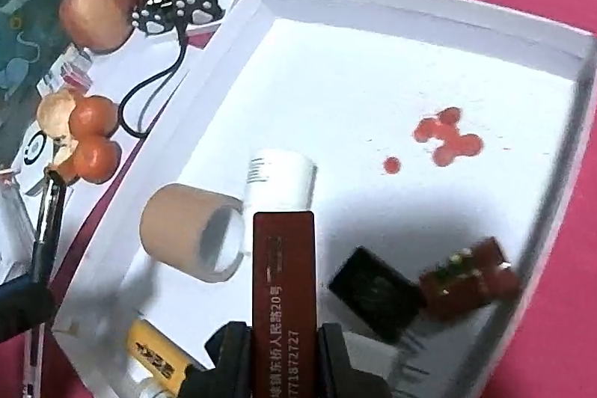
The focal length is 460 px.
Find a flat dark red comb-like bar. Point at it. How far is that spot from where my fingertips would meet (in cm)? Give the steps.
Where the fingertips would meet: at (287, 341), depth: about 12.9 cm
Flat dark red comb-like bar: at (282, 308), depth: about 10.8 cm
Ahead = object depth - fingertip depth = 10.8 - 12.9 = -2.1 cm
Right of the fingertips: about -0.1 cm
Down from the fingertips: about -1.4 cm
Distance = sqrt(ahead^2 + right^2 + down^2) = sqrt((-2.1)^2 + (-0.1)^2 + (-1.4)^2) = 2.5 cm
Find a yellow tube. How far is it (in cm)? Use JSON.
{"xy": [161, 357], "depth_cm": 27.4}
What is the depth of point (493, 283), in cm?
18.6
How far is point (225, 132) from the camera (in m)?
0.332
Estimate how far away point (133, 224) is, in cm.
32.4
